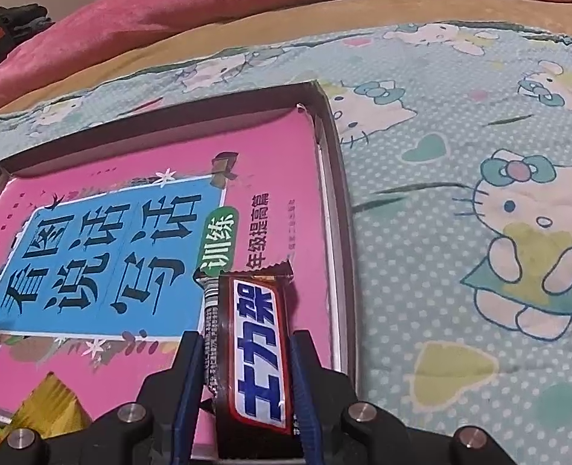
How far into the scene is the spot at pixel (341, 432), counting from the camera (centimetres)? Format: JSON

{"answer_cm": 7.3}

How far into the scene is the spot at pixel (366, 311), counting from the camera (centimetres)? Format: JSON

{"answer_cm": 15.7}

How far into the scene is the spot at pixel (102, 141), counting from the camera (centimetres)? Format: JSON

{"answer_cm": 27.1}

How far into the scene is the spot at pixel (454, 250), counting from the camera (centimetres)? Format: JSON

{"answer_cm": 16.5}

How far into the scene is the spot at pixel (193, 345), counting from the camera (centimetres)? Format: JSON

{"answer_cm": 10.1}

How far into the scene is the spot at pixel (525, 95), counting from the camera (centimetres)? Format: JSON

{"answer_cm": 23.0}

